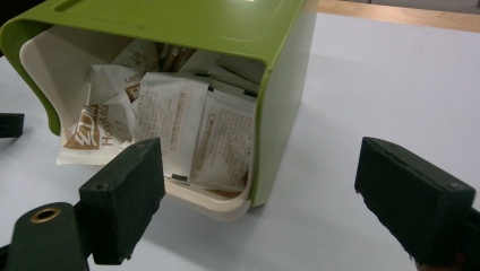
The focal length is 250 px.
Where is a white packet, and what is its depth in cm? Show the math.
Pixel: (170, 101)
Opposite edges: (136, 117), (197, 130)
Size in pixels = sqrt((197 - 136)^2 + (130 - 117)^2) = 62 px
Physical size ≈ 3.9 cm
Depth = focal length * physical size / size in pixels = 250 * 3.9 / 62 = 15.7 cm
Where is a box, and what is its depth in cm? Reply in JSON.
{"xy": [70, 34], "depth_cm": 14.5}
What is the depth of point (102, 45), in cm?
16.7
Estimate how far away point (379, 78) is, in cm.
26.3
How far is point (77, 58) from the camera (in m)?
0.154
